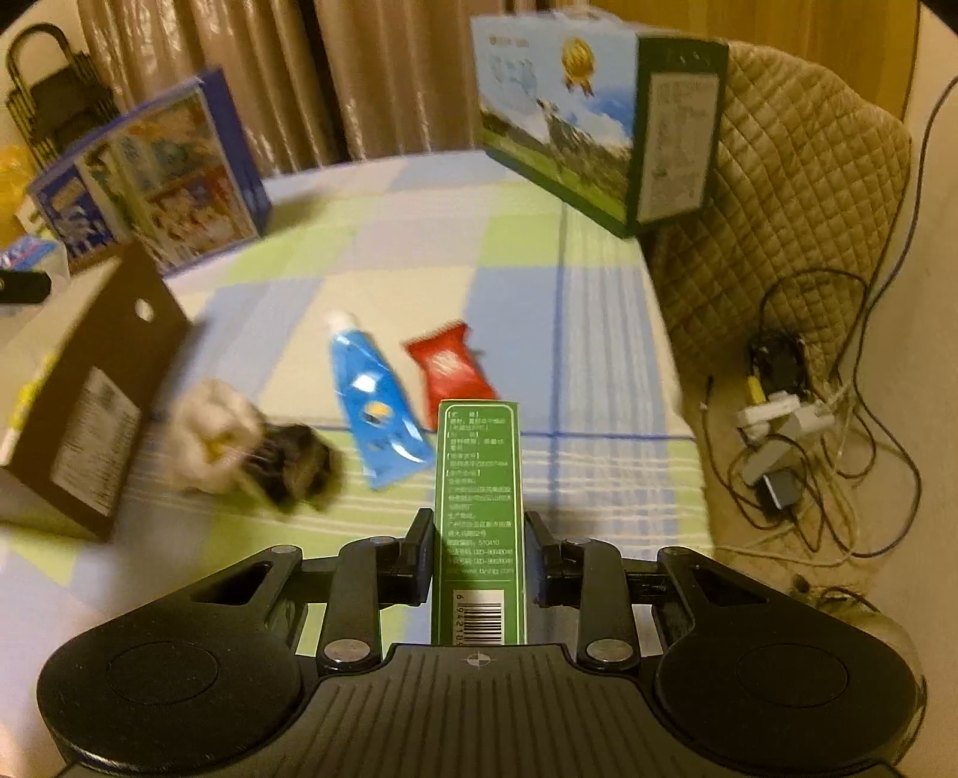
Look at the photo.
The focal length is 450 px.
Query: How about the blue tube at 394,449, does it exceed 2 cm across? Return JSON.
Result: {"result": true}
Query: Let me check the distance from the blue tube at 394,449 to the cardboard box at 606,112. In cm, please. Return JSON.
Result: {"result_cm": 32.9}
